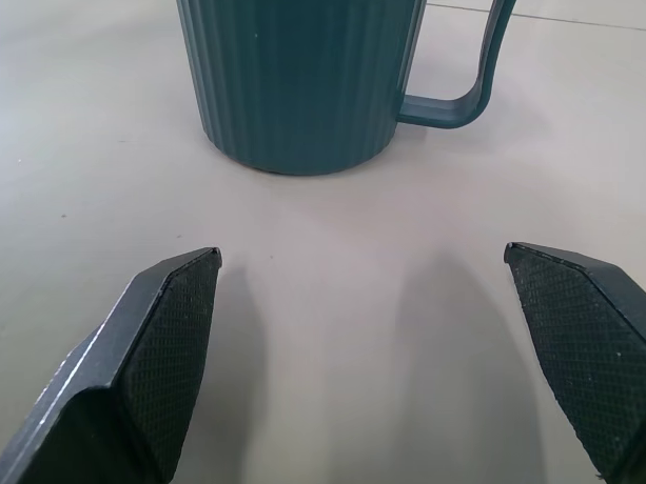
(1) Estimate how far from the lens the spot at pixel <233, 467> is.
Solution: 3.3 inches
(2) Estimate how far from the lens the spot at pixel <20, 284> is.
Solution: 4.3 inches
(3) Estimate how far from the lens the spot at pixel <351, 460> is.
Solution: 3.4 inches
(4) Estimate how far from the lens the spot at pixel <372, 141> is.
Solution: 5.6 inches
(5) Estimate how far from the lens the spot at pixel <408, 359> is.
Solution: 4.0 inches
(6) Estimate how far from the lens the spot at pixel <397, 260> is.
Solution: 4.8 inches
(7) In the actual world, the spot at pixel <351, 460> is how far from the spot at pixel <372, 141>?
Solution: 3.8 inches
